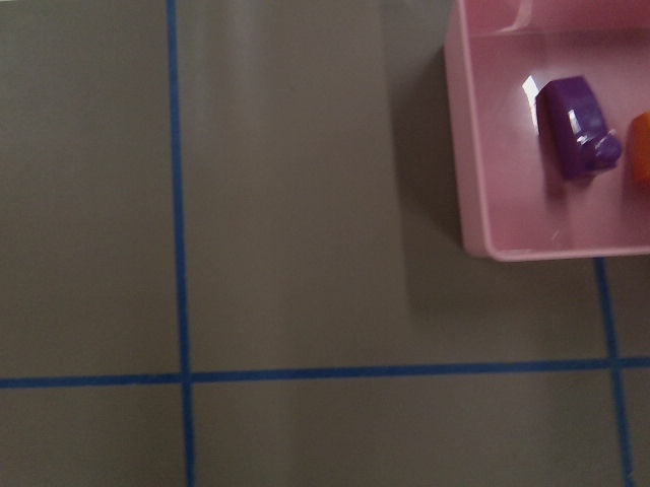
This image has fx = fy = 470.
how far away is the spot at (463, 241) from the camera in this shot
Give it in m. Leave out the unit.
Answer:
0.432
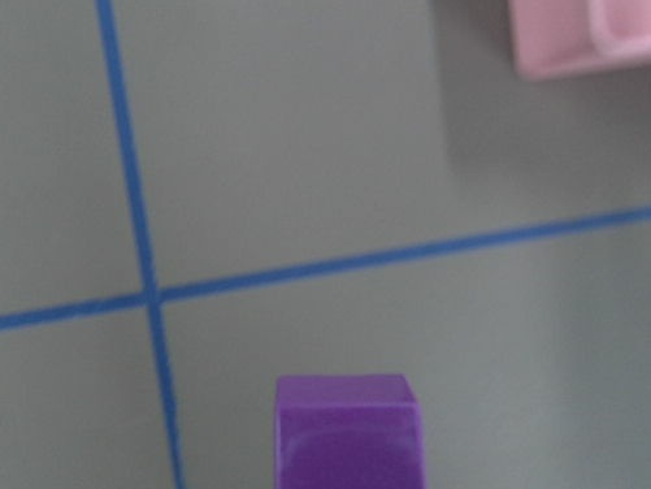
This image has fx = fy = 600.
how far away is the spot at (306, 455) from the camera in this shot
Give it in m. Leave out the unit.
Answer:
0.130
